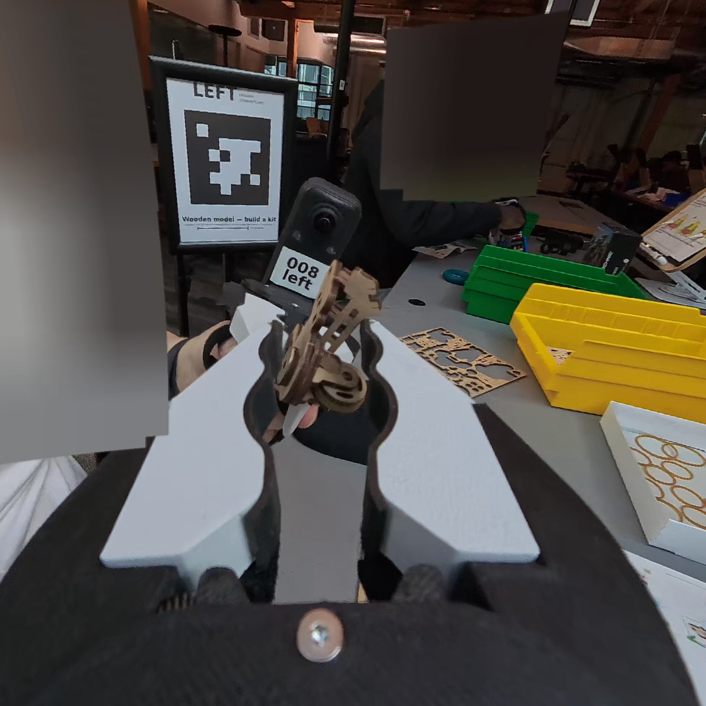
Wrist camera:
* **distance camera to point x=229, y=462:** 0.077 m
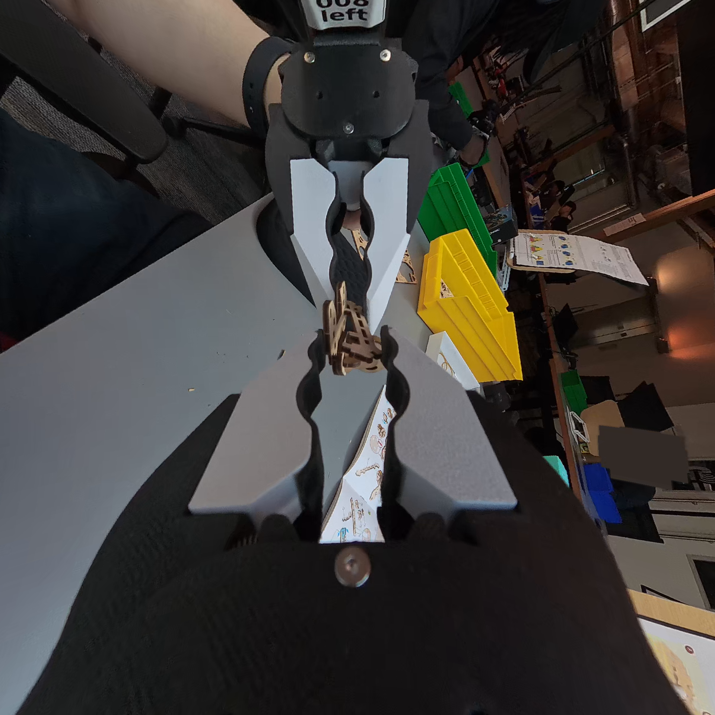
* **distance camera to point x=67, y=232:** 0.297 m
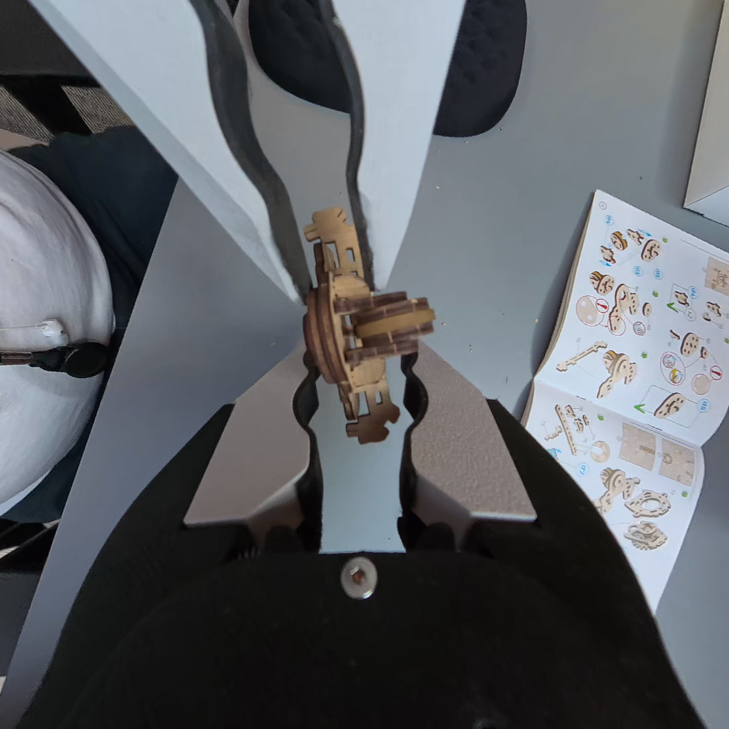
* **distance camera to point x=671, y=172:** 0.238 m
